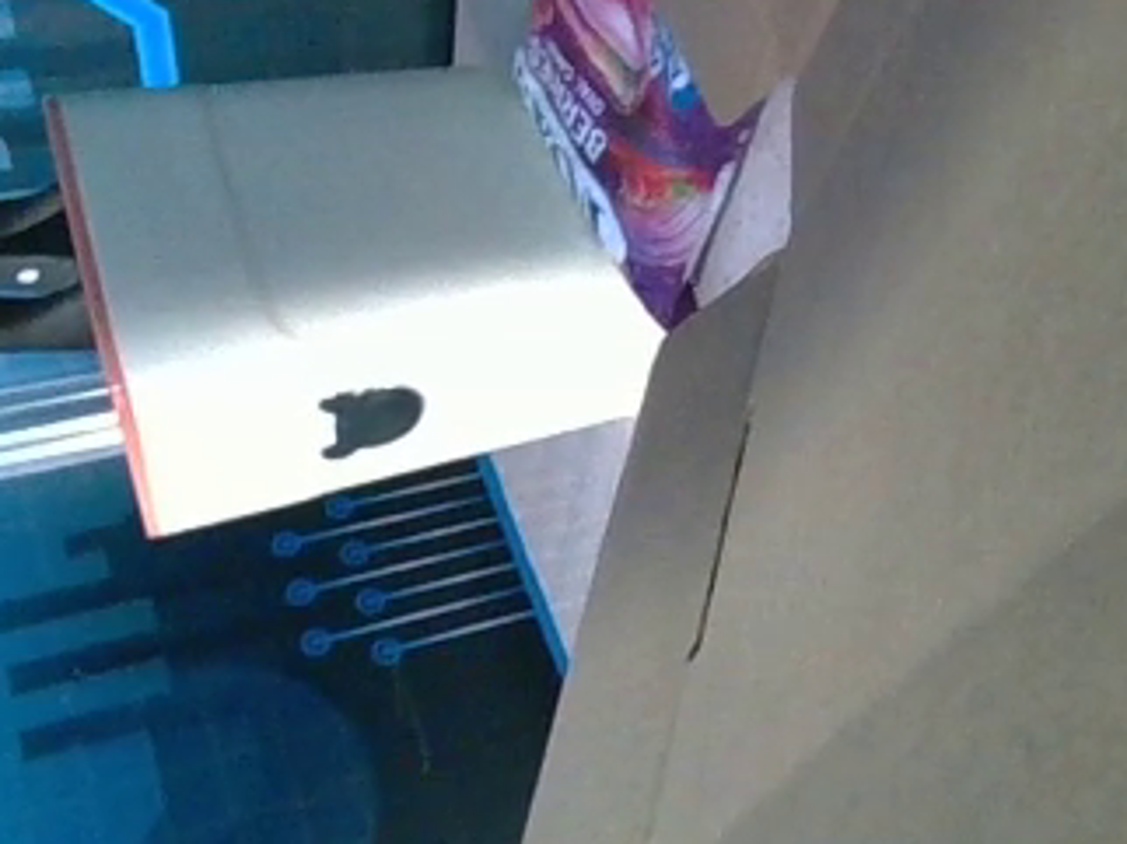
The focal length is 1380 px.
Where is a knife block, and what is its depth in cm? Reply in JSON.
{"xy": [351, 281], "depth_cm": 46.4}
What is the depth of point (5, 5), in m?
0.65
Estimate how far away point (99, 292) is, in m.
0.43
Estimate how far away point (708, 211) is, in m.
0.45
